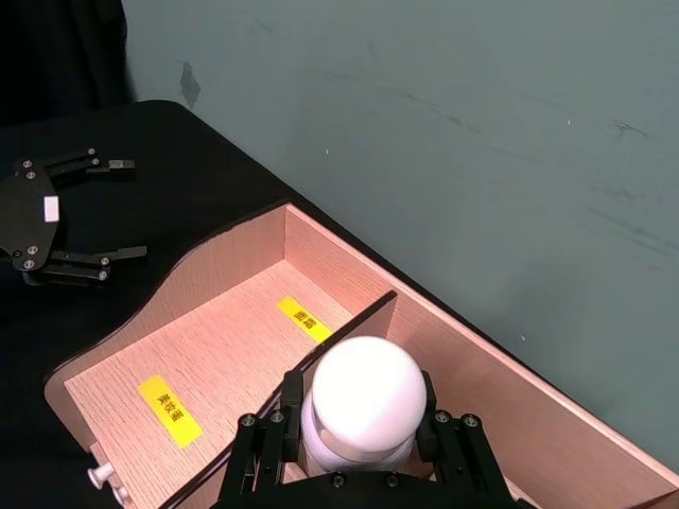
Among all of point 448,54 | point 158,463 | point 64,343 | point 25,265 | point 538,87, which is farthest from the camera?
point 64,343

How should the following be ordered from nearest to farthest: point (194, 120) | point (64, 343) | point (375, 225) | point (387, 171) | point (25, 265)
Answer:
point (25, 265), point (64, 343), point (387, 171), point (375, 225), point (194, 120)

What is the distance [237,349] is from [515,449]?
0.594 feet

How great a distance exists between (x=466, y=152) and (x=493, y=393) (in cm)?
20.8

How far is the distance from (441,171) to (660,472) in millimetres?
270

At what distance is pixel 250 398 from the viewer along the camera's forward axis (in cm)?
25.0

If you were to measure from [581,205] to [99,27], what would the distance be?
85.1 cm

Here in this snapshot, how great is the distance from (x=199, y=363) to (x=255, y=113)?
0.410 meters

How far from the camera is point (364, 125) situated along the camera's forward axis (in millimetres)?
433

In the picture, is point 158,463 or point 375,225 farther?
point 375,225

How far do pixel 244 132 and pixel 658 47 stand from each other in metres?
0.502

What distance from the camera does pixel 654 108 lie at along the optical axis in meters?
0.250

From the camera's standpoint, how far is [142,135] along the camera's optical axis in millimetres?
639

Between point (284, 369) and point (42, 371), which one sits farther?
point (42, 371)

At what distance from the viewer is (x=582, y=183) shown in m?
0.299

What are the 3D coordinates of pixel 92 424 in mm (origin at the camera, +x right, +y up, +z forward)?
(-135, -94, 229)

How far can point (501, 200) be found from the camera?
0.353 metres

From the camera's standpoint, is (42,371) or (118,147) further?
(118,147)

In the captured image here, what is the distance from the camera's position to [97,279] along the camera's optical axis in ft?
0.898

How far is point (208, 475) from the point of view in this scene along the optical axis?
0.661ft

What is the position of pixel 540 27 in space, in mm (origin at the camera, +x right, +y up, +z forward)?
(136, 153, 277)

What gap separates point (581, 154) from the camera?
0.291 m

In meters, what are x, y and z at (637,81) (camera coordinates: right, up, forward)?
(0.182, 0.105, 0.251)
